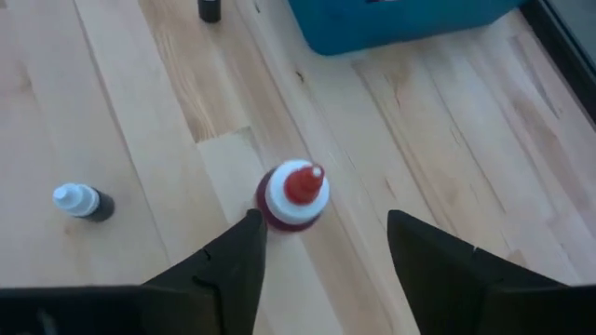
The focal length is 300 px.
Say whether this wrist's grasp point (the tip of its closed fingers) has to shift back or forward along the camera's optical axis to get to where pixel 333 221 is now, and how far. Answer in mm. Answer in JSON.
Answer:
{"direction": "forward", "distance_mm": 124}

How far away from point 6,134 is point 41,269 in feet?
0.307

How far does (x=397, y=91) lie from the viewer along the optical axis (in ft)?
0.927

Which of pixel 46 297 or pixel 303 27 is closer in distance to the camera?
pixel 46 297

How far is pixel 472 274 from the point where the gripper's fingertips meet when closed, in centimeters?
5.4

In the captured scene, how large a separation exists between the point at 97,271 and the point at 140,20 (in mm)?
194

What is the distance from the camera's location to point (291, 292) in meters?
0.211

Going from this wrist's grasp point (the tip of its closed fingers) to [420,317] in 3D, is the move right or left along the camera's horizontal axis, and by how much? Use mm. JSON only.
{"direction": "right", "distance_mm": 24}

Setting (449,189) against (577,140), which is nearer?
(449,189)

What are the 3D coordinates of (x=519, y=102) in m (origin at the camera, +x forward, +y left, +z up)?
(0.316, -0.233, 0.071)

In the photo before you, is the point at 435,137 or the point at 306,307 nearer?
the point at 306,307

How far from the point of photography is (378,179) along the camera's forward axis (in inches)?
9.93

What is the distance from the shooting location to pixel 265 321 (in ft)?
0.664

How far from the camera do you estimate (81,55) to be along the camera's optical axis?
225mm

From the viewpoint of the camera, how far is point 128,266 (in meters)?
0.193

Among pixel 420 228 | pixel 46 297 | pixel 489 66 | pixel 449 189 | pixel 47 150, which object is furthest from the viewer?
pixel 489 66

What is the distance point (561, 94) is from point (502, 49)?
0.274 feet

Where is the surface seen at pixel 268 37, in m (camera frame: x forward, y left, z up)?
(0.267, 0.027, 0.117)

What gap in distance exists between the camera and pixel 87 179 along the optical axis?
0.202 m

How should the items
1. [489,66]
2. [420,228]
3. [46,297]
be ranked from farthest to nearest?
[489,66]
[420,228]
[46,297]

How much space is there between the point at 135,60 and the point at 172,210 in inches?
4.82

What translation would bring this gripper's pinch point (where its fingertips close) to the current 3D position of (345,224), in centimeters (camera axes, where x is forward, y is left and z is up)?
(12.5, -2.5, -2.5)

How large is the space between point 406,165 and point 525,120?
0.519 ft

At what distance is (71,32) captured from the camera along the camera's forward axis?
0.748ft

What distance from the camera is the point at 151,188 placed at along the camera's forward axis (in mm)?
209

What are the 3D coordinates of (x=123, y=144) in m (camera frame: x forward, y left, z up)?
(0.214, 0.125, 0.018)

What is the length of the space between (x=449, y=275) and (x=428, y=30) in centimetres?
29.1
